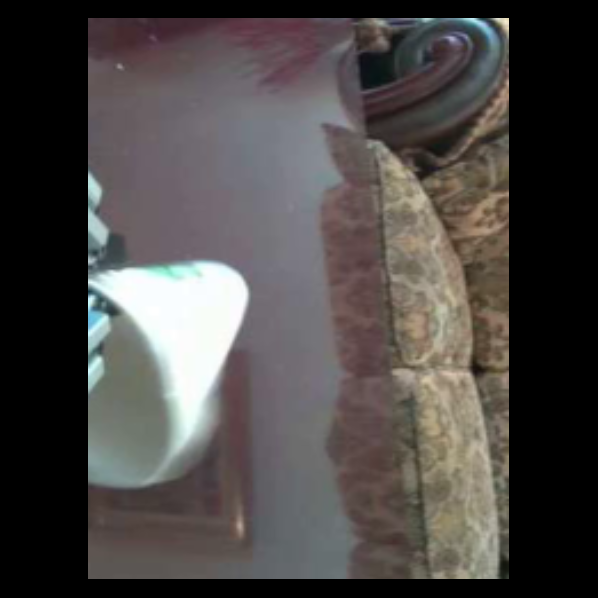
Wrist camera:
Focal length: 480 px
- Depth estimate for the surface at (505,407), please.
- 146.7 cm
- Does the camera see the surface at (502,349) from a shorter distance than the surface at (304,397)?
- No
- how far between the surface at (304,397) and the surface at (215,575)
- 15.9 cm
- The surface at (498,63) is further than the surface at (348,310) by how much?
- 50.5 cm
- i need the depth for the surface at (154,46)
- 32.0 cm
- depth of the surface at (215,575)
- 31.5 cm
